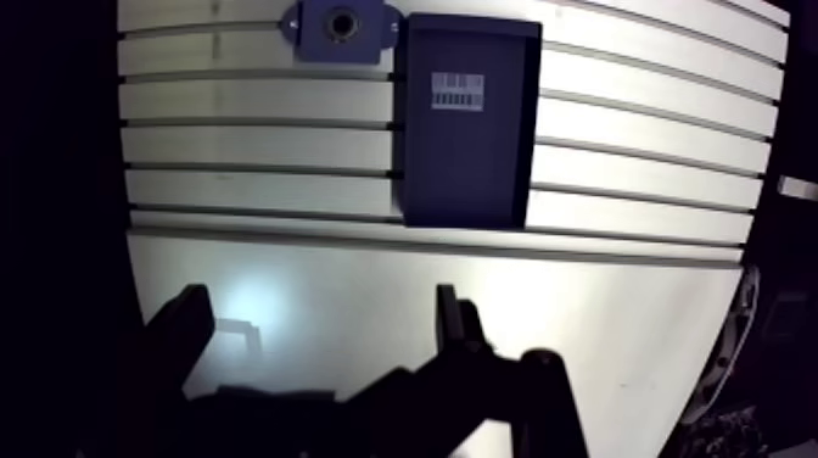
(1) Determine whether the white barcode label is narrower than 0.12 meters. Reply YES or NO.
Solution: YES.
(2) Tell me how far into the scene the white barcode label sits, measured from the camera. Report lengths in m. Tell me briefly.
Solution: Roughly 0.435 meters from the viewpoint.
